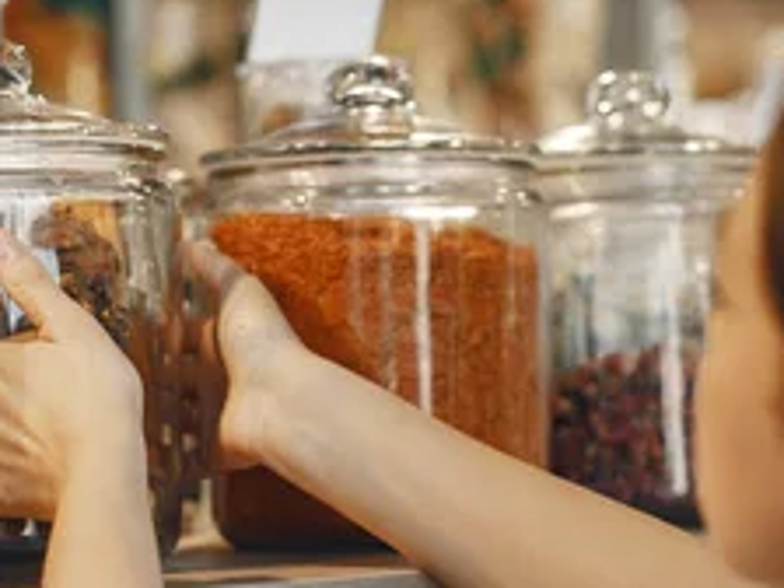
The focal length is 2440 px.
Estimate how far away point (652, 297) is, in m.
1.472
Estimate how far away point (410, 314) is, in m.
1.308
